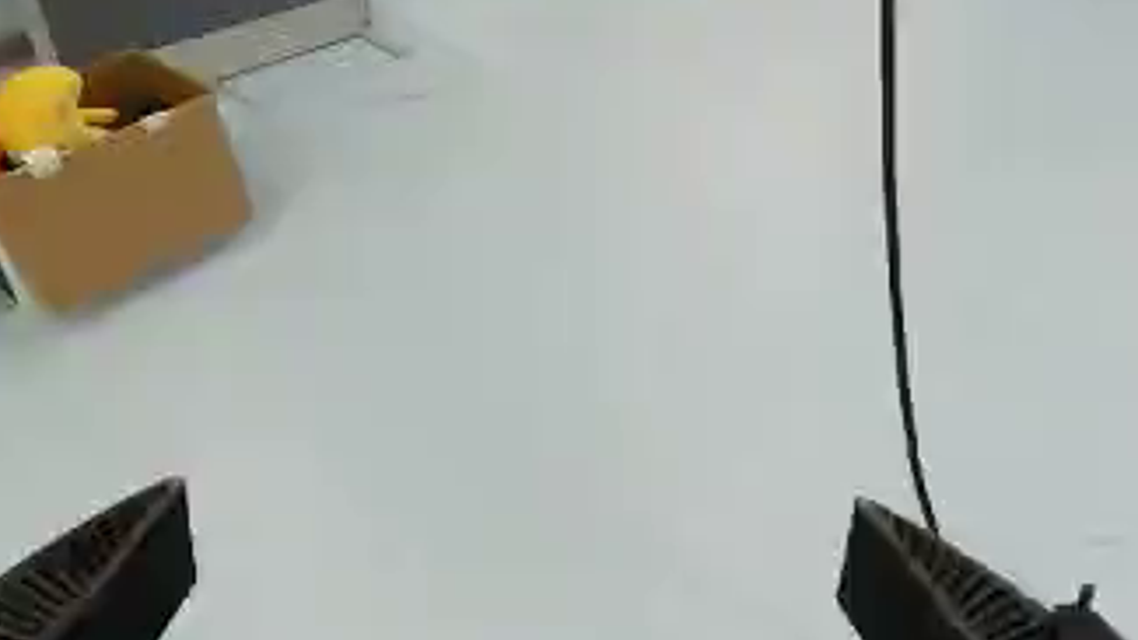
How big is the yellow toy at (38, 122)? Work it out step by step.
Physical size ≈ 18.0 cm
Edge pixels: (7, 154), (82, 80)
Size in pixels = sqrt((82 - 7)^2 + (154 - 80)^2) = 105 px
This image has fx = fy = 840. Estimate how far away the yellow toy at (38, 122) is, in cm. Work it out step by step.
Distance = focal length * physical size / size in pixels = 840 * 18.0 / 105 = 144.0 cm
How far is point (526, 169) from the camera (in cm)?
207.7
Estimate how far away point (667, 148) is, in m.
2.165
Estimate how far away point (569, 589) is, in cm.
119.5
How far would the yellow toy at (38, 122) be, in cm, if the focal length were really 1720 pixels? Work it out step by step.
Distance = focal length * physical size / size in pixels = 1720 * 18.0 / 105 = 294.9 cm
